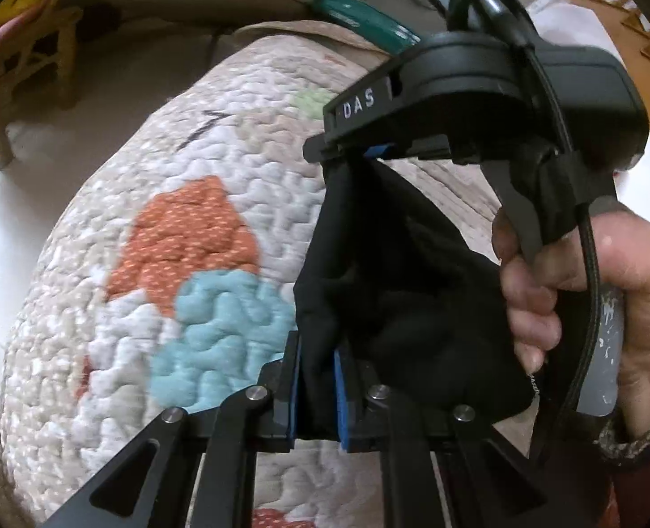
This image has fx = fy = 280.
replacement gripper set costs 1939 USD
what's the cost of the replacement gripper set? 1939 USD
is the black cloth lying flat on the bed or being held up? The black cloth is being held up by the grippers.
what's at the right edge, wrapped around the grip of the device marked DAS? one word hand
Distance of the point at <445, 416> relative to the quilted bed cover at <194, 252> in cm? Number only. 14.5
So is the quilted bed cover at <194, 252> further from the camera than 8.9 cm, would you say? yes
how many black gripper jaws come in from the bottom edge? two jaws
